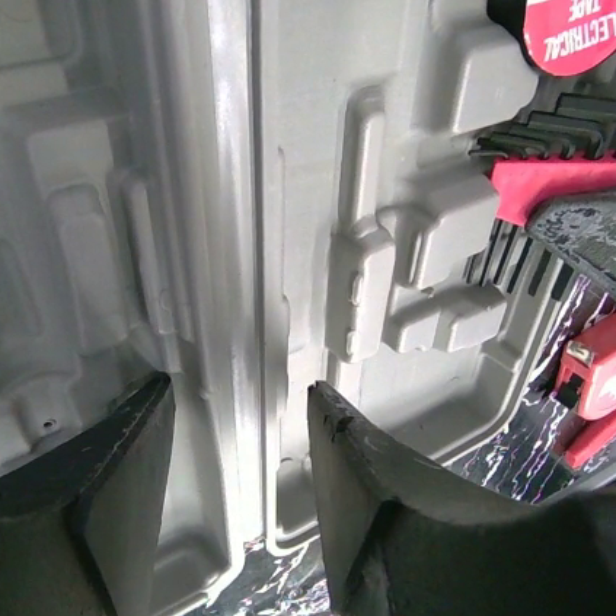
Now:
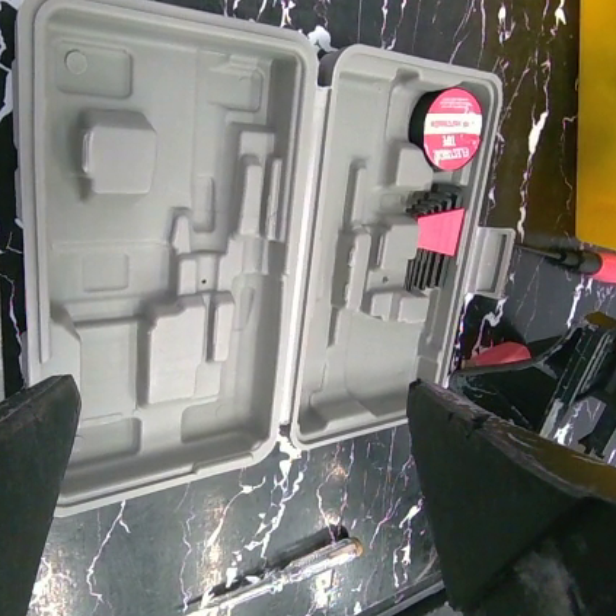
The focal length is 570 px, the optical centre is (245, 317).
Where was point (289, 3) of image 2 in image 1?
out of view
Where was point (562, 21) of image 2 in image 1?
out of view
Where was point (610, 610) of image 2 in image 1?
on the gripper
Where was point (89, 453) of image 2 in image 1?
out of view
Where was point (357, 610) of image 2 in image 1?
hidden
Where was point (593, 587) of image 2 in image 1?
on the gripper
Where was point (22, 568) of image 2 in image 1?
on the gripper
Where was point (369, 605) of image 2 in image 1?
hidden
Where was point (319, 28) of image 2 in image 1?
out of view
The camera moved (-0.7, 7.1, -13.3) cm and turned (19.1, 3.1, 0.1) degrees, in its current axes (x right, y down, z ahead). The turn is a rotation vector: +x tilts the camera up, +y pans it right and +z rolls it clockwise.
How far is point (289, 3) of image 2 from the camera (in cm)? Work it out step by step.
Same point in image 1: out of view, so can't triangulate
Estimated depth ≈ 25.1 cm
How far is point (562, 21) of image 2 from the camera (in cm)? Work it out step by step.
Same point in image 1: out of view, so can't triangulate
Estimated depth ≈ 35.3 cm
